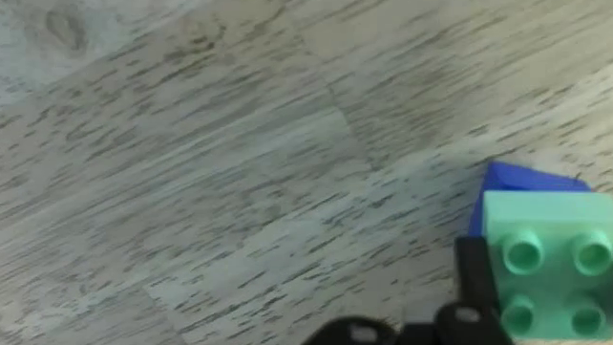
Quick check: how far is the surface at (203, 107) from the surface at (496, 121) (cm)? 8.3 centimetres.
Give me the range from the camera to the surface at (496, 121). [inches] 7.8 inches.
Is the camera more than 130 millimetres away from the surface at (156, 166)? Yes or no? Yes.
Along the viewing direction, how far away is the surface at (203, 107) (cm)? 20.3 centimetres.
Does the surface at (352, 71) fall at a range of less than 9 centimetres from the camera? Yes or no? No.
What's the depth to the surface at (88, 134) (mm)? 209 millimetres.
